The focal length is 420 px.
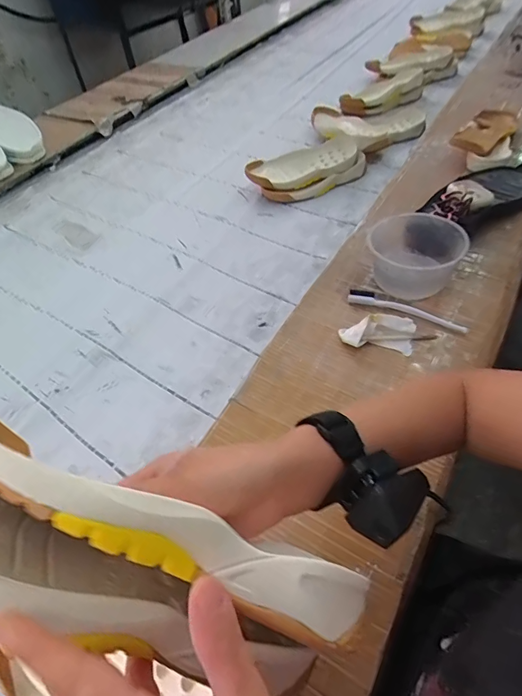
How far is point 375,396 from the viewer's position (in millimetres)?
532

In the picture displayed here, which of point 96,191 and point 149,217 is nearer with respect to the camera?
point 149,217

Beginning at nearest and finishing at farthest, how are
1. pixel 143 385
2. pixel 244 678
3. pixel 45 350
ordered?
1. pixel 244 678
2. pixel 143 385
3. pixel 45 350

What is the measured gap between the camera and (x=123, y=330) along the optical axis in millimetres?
695

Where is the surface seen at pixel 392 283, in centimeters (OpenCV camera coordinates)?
(19.5, -9.5, 62.0)

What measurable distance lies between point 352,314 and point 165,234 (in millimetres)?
451

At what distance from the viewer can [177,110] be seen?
135.0 centimetres

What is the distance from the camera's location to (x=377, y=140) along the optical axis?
101.6cm

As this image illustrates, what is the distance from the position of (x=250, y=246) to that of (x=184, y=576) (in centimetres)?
70.5

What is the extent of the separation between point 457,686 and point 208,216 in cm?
84.2

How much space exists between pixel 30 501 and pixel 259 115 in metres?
1.265

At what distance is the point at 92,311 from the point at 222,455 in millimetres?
564

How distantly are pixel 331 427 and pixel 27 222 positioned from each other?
3.073ft

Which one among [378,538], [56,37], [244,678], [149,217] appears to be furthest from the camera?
[56,37]

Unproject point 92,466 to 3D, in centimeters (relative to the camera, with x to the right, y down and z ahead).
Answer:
(-21.5, 15.1, 53.4)

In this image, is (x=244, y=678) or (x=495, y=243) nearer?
(x=244, y=678)

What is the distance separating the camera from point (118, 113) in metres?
1.247

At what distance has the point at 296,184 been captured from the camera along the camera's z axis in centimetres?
92.5

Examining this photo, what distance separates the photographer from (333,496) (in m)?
0.278

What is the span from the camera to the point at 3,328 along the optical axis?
2.370 ft

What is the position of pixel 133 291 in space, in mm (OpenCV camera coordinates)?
(-231, -103, 757)

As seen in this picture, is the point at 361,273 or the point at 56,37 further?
the point at 56,37

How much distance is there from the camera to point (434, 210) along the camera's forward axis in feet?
2.245
